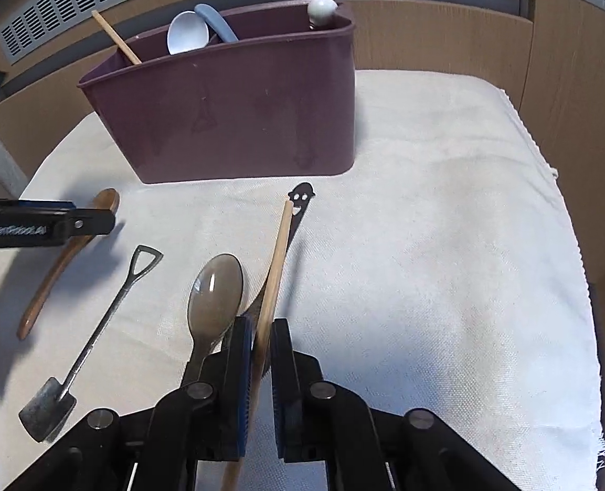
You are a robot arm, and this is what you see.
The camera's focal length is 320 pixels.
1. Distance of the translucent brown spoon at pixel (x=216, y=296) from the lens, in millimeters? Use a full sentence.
The camera is separated from the translucent brown spoon at pixel (x=216, y=296) by 159 mm.
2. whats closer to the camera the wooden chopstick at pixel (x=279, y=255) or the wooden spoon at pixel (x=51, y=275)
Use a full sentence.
Of the two, the wooden chopstick at pixel (x=279, y=255) and the wooden spoon at pixel (x=51, y=275), the one nearest the camera is the wooden chopstick.
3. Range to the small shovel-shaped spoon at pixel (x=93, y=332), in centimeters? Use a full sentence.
In camera coordinates, the small shovel-shaped spoon at pixel (x=93, y=332) has a depth of 16.8 cm.
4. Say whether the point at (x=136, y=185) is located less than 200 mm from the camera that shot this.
No.
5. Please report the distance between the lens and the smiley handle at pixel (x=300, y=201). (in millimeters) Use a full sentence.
The smiley handle at pixel (x=300, y=201) sits 212 mm from the camera.
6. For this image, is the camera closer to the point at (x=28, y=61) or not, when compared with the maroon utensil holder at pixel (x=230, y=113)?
No.
